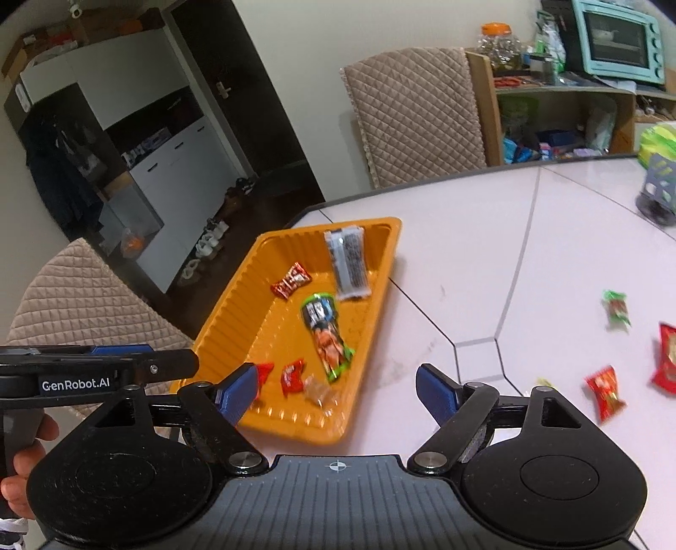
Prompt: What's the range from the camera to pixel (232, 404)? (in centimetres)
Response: 9.8

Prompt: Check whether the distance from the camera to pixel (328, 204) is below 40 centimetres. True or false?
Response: False.

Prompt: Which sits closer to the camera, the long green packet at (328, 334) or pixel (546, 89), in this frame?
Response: long green packet at (328, 334)

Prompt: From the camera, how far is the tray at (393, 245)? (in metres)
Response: 0.344

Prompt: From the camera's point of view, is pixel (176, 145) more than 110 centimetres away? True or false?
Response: True.

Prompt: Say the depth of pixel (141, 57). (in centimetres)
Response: 166.5

